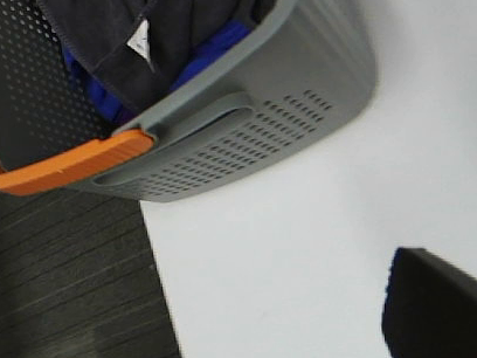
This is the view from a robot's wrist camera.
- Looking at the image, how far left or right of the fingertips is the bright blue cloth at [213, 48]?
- right: 0.047 m
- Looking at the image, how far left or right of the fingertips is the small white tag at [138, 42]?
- left: 0.010 m
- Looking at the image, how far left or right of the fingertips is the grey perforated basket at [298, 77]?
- right: 0.086 m
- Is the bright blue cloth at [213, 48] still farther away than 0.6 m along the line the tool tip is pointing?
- no
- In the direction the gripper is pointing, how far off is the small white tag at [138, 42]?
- 0.332 m
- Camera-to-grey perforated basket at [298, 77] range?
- 0.339 m
